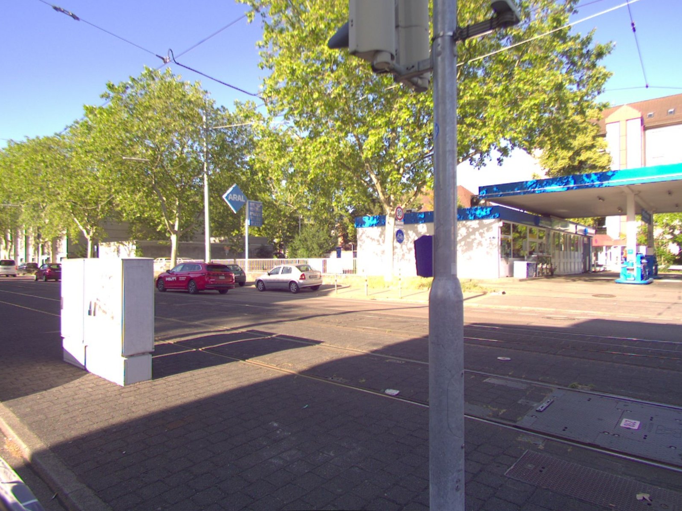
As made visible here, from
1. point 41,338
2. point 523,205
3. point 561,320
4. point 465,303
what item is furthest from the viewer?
point 523,205

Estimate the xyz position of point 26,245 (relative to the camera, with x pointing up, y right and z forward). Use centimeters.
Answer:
(161, -5507, 7334)

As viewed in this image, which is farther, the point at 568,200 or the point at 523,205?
the point at 523,205

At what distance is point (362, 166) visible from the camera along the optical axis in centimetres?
2269

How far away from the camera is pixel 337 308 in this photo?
12543 millimetres

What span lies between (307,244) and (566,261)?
2037cm

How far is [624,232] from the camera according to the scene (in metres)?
50.1

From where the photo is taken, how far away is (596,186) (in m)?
19.8

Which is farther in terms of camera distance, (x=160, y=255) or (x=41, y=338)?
(x=160, y=255)

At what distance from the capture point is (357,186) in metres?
25.5

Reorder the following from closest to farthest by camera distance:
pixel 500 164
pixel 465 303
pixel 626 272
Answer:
pixel 465 303 < pixel 500 164 < pixel 626 272

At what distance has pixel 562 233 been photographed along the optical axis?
1300 inches

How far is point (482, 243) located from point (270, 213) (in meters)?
42.1

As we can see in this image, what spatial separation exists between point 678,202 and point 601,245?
81.4ft

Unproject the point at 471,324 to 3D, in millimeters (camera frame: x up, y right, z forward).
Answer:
(-1424, 2773, 9131)

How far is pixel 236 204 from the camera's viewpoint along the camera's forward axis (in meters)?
30.6

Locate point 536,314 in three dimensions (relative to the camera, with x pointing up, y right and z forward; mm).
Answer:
(-1593, 5384, 11858)

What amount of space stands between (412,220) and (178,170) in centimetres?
1806

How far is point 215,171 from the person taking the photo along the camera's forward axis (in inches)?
1528

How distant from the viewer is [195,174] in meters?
32.6

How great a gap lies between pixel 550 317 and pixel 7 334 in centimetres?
1244

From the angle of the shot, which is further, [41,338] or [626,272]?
[626,272]

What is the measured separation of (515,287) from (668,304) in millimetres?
6654
